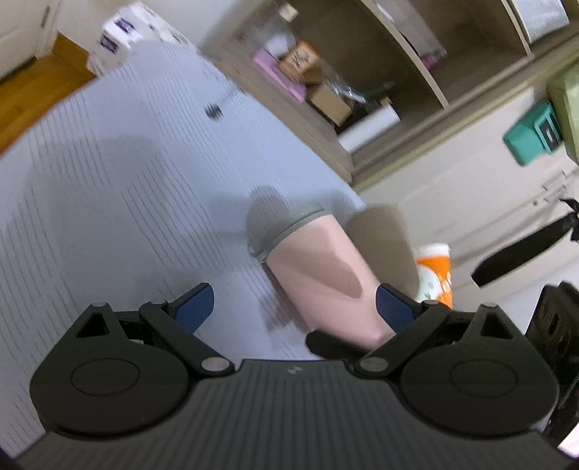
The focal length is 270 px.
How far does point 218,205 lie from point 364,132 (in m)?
0.600

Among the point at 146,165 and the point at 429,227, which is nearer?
the point at 146,165

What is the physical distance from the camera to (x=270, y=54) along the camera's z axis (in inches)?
25.12

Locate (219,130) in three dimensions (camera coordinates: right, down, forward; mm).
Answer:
(-70, -90, 241)

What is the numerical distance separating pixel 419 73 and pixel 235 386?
27.51 inches

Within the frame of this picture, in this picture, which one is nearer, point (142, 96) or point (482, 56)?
point (142, 96)

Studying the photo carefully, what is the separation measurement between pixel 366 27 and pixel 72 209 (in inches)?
33.64

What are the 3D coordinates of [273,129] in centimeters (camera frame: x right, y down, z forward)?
(-2.4, -11.6, 31.6)

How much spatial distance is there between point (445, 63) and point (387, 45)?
189 millimetres

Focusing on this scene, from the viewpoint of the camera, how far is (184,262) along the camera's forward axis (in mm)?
159

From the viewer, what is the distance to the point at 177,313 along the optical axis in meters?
0.099

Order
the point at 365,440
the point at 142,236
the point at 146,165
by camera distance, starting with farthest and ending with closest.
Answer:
the point at 146,165 → the point at 142,236 → the point at 365,440

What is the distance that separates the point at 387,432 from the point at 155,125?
0.229m

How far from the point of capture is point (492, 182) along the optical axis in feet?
1.949

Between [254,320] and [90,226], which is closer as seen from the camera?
[90,226]

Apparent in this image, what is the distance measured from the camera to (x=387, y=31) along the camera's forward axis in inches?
17.93

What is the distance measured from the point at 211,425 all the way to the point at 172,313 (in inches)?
2.64

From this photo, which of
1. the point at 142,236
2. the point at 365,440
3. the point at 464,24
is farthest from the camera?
the point at 464,24

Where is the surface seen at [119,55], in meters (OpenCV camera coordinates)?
(-0.465, -0.453, 0.500)

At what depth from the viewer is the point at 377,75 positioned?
74.4cm

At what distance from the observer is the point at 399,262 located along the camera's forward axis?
0.250m

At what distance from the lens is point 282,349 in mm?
183

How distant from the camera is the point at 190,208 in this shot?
181mm
